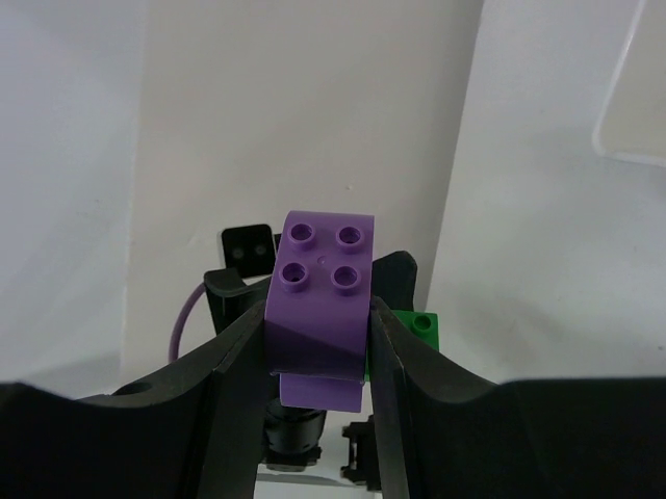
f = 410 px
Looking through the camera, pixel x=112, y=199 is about 76 centimeters away.
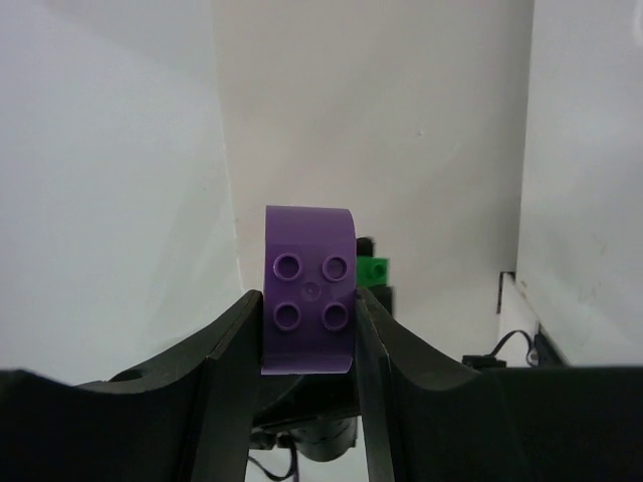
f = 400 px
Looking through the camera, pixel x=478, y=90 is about 69 centimeters away.
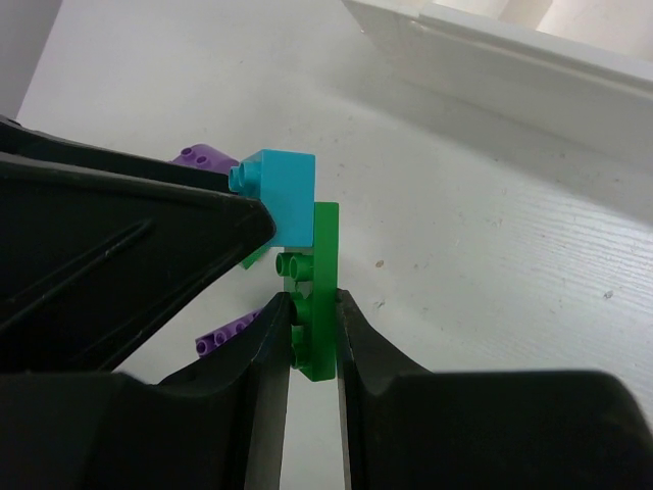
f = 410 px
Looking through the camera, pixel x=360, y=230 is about 28 centimeters away.
